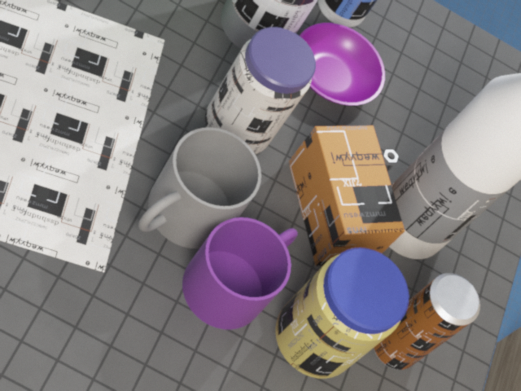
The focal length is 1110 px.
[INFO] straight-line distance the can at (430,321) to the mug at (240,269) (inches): 8.0
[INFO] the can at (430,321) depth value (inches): 41.1
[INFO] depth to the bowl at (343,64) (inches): 51.3
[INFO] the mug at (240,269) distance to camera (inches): 44.2
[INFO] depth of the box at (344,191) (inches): 44.2
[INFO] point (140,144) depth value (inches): 45.5
